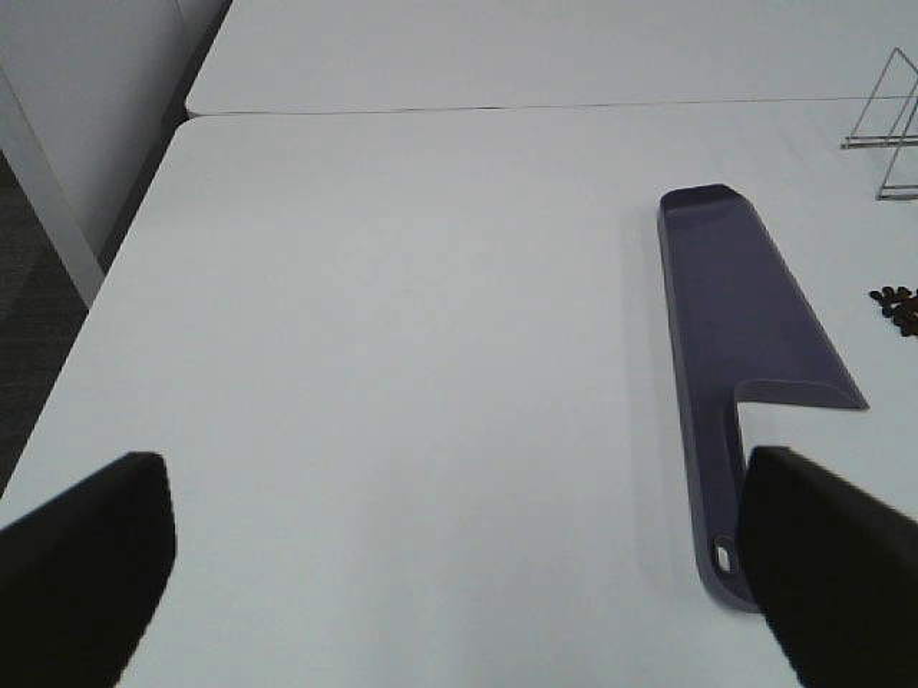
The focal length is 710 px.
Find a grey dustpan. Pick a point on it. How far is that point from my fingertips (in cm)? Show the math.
Where the fingertips would meet: pixel (456, 498), depth ≈ 12.1 cm
Grey dustpan: pixel (746, 301), depth ≈ 49.3 cm
Forward = object depth − fingertip depth = 49.3 − 12.1 = 37.2 cm
Right of the fingertips ≈ 20.1 cm
Down from the fingertips ≈ -3.9 cm
Total distance = √(forward² + right² + down²) = √(37.2² + 20.1² + (-3.9)²) = 42.5 cm
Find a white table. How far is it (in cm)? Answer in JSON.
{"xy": [403, 287], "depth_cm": 51.1}
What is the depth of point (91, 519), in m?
0.095
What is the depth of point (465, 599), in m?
0.364
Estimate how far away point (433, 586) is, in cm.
36.9
